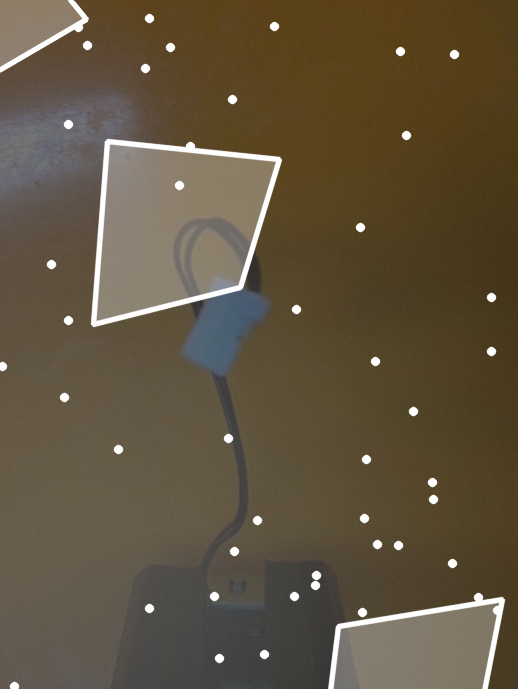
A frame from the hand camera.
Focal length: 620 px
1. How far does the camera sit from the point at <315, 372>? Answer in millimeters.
104
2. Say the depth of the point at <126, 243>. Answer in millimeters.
100
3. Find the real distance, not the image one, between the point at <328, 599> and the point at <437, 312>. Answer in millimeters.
48
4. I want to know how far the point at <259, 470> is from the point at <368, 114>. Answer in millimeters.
61
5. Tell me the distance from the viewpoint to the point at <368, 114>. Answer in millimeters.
97
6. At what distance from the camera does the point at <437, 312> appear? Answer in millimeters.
102
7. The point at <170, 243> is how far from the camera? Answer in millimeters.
100
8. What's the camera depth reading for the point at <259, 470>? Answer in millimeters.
106
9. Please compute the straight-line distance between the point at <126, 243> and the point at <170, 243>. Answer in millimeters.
7
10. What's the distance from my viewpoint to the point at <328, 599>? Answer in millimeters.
96
